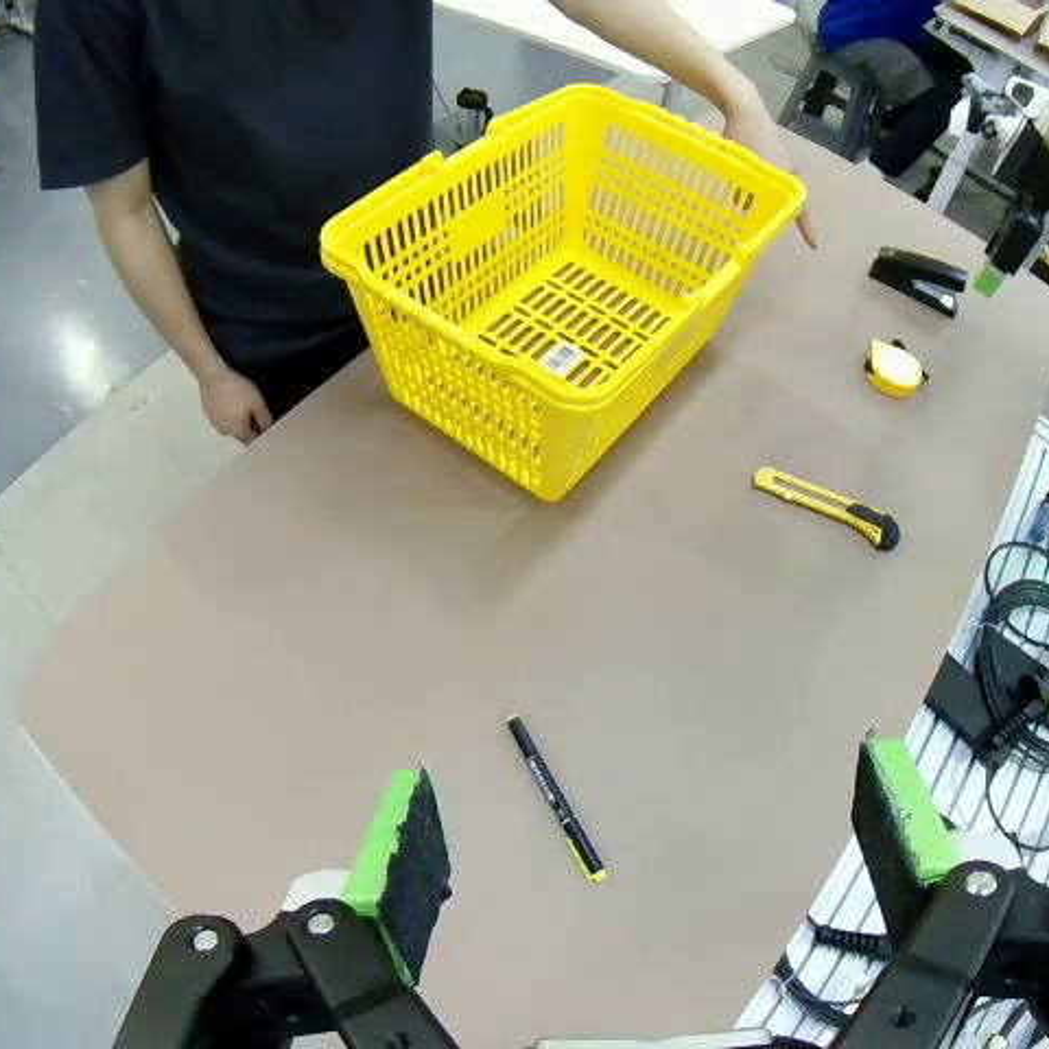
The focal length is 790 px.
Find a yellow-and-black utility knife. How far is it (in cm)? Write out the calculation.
Pixel: (870, 523)
Endpoints: (760, 470), (898, 539)
Size in pixels = sqrt((898 - 760)^2 + (539 - 470)^2) = 154 px
Actual size: about 14.3 cm
Depth = focal length * actual size / size in pixels = 790 * 14.3 / 154 = 73.4 cm
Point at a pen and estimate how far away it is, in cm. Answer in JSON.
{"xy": [584, 851], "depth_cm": 52.3}
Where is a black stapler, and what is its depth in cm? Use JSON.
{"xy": [923, 278], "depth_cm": 85.5}
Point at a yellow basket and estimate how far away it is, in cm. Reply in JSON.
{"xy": [540, 274], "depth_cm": 79.1}
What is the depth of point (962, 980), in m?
0.073
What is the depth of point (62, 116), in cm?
50.0
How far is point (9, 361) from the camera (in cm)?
171.9
